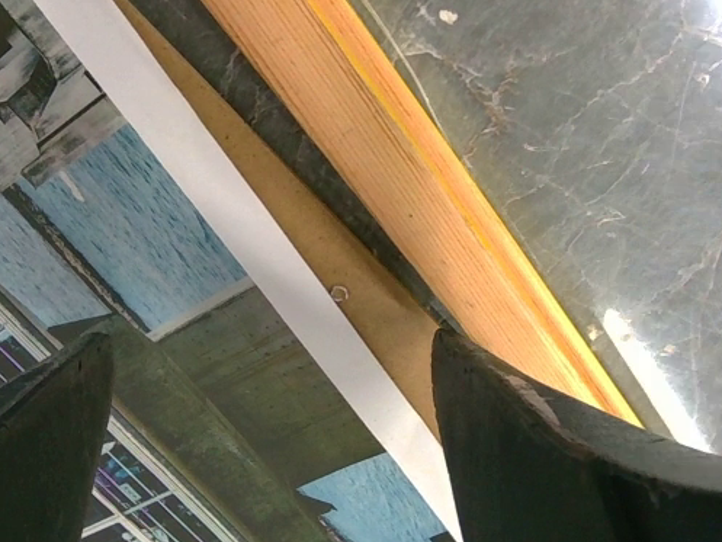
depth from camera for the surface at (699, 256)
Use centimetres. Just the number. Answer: 16.2
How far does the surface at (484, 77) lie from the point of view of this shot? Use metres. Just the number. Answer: 0.138
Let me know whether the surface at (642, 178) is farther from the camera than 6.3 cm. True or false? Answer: True.
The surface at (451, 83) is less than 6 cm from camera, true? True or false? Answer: False.
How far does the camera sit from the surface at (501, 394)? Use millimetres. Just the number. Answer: 106
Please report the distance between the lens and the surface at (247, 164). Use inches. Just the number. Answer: 5.5
